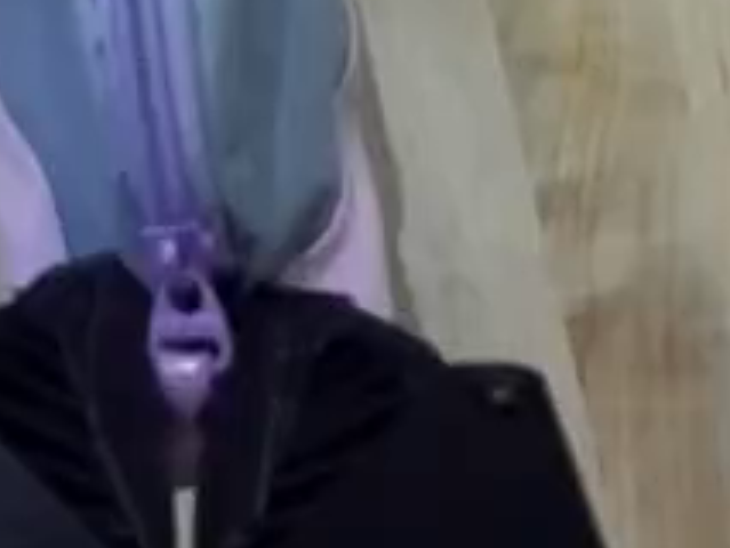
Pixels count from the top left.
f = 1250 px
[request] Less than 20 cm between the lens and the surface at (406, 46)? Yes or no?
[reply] no
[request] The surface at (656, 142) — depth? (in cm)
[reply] 35.5 cm or so.
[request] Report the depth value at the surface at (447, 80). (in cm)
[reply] I'd say 35.6 cm.
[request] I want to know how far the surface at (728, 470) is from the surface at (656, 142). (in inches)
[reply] 3.5 in
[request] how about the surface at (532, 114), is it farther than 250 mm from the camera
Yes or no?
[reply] yes
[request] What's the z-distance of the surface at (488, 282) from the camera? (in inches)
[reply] About 13.8 in from the camera.
